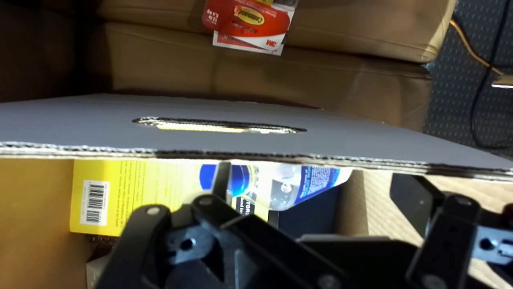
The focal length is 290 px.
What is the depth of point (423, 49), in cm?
43.2
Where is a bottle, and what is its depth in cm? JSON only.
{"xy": [275, 185], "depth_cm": 22.2}
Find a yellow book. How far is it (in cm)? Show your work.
Location: (118, 186)
Edges: (71, 197), (182, 198)
Size in pixels = √((182 - 71)² + (198 - 197)²) = 111 px
Physical size ≈ 11.7 cm
Depth = focal length · physical size / size in pixels = 290 · 11.7 / 111 = 30.6 cm
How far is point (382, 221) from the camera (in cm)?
28.0
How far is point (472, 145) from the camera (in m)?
1.051
